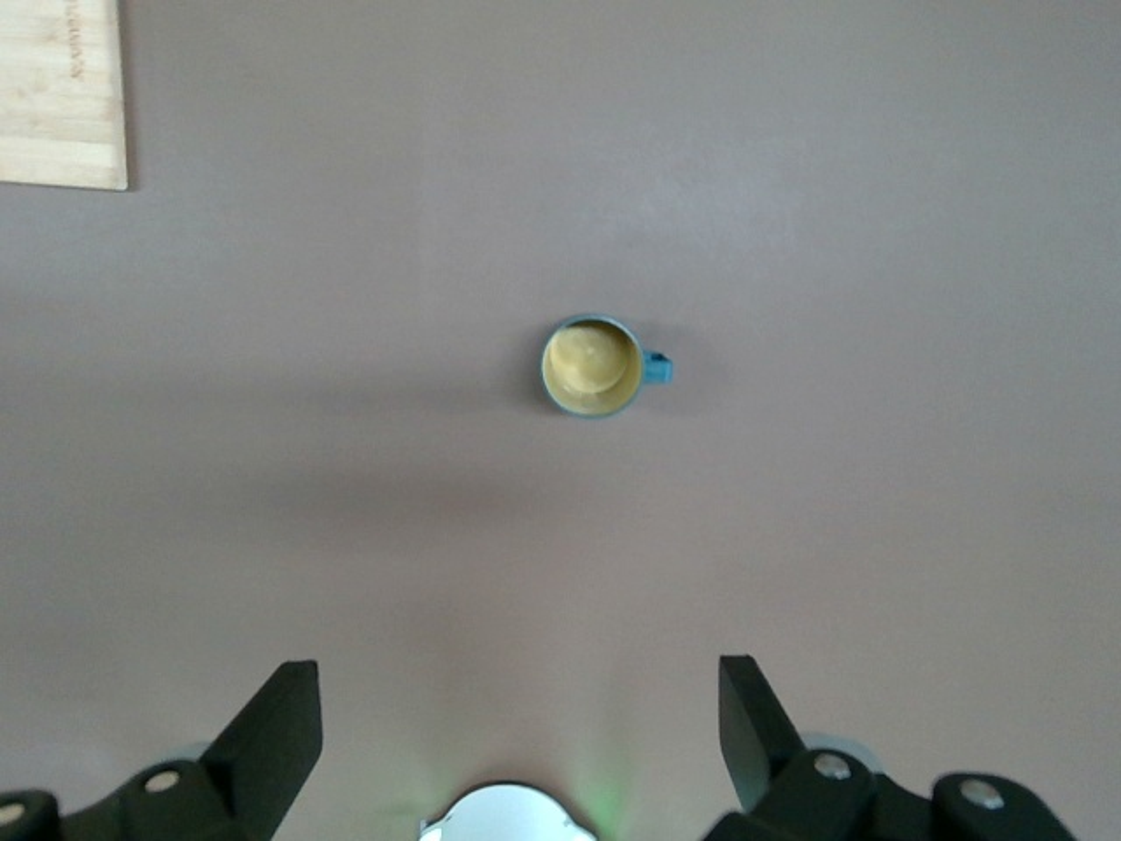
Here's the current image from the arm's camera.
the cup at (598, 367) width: 0.092 meters
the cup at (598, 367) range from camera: 0.615 meters
